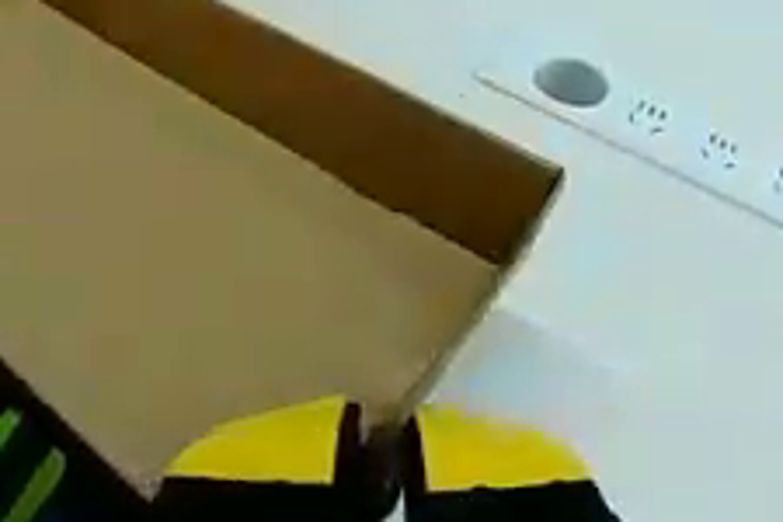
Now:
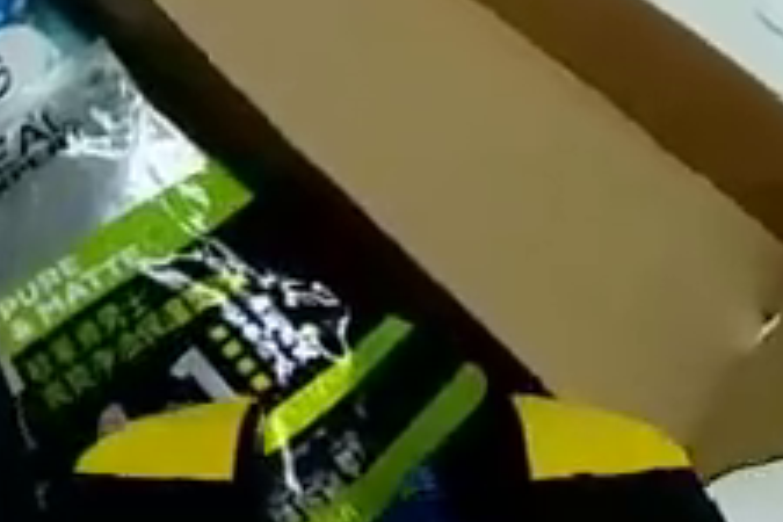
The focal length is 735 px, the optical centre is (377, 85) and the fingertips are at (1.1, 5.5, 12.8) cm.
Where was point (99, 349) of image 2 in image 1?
out of view
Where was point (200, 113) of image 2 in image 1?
out of view
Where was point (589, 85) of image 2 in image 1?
[284, 146]
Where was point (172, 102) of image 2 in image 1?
out of view
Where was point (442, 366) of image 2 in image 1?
[37, 451]
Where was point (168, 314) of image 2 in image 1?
out of view
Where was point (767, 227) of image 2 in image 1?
[467, 249]
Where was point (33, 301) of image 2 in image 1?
out of view
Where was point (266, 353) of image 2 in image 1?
out of view
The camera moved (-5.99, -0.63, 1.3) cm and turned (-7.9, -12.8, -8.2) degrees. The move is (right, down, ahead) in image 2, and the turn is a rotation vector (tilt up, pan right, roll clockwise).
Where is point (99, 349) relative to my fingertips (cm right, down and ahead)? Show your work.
In image 1: out of view, so can't triangulate
Depth by eye ≈ 14.3 cm
Right of the camera ≈ -6.0 cm
Down from the camera ≈ 5.7 cm
Offset = (right, down, depth) - fingertips = (-6.0, 5.7, 14.3) - (1.1, 5.5, 12.8) = (-7.1, 0.2, 1.5) cm
Would the fingertips close on that exact spot? no
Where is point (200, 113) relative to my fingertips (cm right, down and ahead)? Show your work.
In image 1: out of view, so can't triangulate
Depth by eye ≈ 19.1 cm
Right of the camera = (x - centre x) * depth / focal length = (200 - 377) * 19.1 / 735 = -4.6 cm
Down from the camera = (y - centre y) * depth / focal length = (113 - 85) * 19.1 / 735 = 0.7 cm
Offset = (right, down, depth) - fingertips = (-4.6, 0.7, 19.1) - (1.1, 5.5, 12.8) = (-5.7, -4.8, 6.3) cm
Would the fingertips close on that exact spot? no
